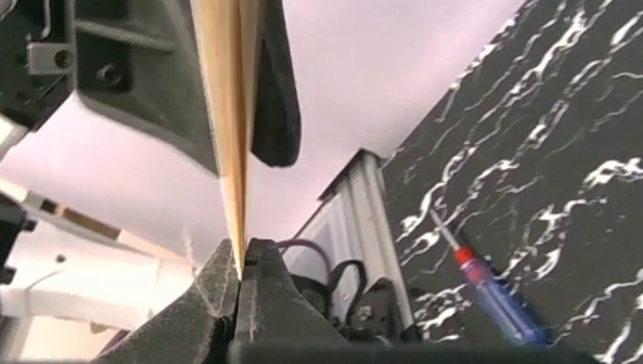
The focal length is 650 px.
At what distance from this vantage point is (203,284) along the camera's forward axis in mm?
106

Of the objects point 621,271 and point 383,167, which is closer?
point 621,271

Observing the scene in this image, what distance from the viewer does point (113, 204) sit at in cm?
83.6

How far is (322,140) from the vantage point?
80.0 centimetres

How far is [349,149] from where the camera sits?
31.86 inches

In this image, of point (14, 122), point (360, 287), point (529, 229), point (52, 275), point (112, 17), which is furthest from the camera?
point (360, 287)

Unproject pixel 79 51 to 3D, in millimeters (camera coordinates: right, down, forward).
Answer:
(-70, -38, 182)

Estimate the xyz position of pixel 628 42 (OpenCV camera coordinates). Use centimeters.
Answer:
(23.5, -10.8, 50.9)

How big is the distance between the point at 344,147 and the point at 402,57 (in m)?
0.138

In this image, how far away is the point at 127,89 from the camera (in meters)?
0.182

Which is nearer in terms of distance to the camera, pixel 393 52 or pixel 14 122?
pixel 14 122

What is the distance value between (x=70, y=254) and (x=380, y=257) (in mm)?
325

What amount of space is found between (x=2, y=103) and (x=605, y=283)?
38.1 centimetres

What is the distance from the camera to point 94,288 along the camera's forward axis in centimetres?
46.8

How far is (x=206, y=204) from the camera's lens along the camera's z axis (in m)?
0.844

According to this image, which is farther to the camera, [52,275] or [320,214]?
[320,214]

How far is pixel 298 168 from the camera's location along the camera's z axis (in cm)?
82.3

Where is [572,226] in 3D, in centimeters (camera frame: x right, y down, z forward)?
(18.1, 3.2, 47.9)

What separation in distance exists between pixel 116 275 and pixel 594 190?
35.6cm

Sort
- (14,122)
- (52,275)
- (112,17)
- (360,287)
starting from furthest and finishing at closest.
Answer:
(360,287) > (52,275) > (14,122) > (112,17)

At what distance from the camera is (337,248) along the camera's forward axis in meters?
0.771

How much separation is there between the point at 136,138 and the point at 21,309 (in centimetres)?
34.4
